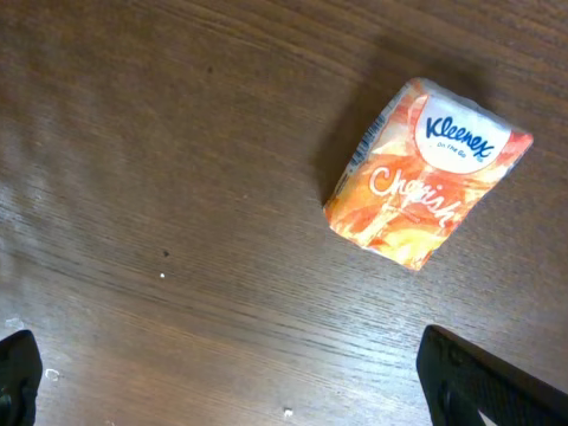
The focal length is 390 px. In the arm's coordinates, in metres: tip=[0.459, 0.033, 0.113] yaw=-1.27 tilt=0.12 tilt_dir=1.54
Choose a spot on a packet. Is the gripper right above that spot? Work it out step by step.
Packet: at (439, 148)
Spot straight below the gripper: (255, 186)
Gap right in the picture ≈ 0.077 m
Gap up in the picture ≈ 0.032 m
Picture right, in the arm's axes = (cos(yaw), sin(yaw)) = (cos(-1.27), sin(-1.27)) = (0.296, -0.955)
Picture up, in the arm's axes = (-sin(yaw), cos(yaw)) = (0.955, 0.296)
Move = gap right · picture right + gap up · picture up = 0.077 · (0.296, -0.955) + 0.032 · (0.955, 0.296) = (0.053, -0.064) m
Goal = tip + move = (0.459, 0.033) + (0.053, -0.064) = (0.512, -0.031) m
Distance to move = √(0.053² + (-0.064)²) = 0.083 m
Lined up (within 0.02 m)? 0.083 ≥ 0.02, so no
